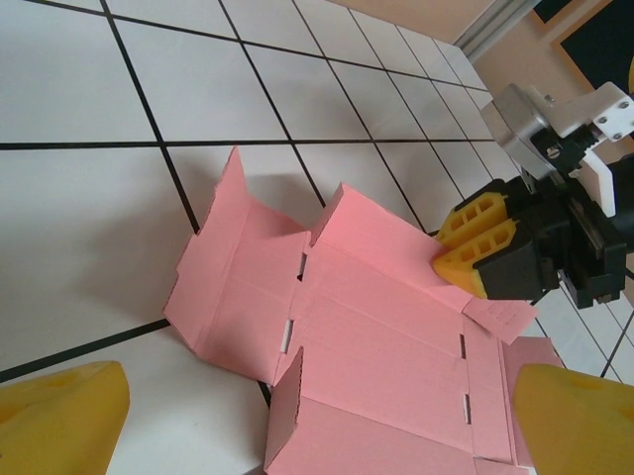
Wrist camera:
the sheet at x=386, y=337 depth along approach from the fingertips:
12.8 cm.
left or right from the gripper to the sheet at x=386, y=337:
Right.
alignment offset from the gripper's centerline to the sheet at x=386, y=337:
4.4 cm to the right; 9.5 cm down.
